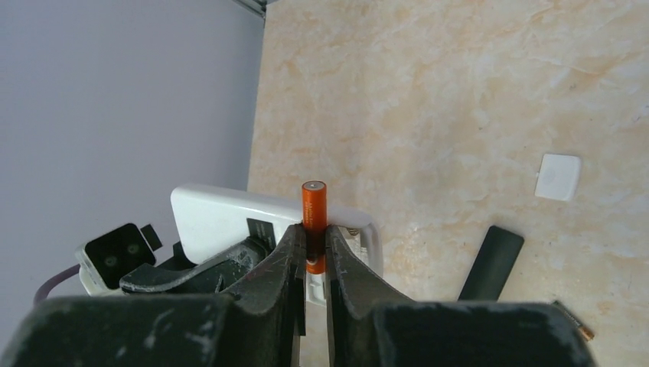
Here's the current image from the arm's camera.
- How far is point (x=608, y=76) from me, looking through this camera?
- The camera is 34 centimeters from point (x=608, y=76).
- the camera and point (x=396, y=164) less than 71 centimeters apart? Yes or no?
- Yes
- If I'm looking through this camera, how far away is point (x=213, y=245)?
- That's 19 centimeters.
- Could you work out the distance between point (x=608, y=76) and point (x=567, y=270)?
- Somewhere around 21 centimeters.
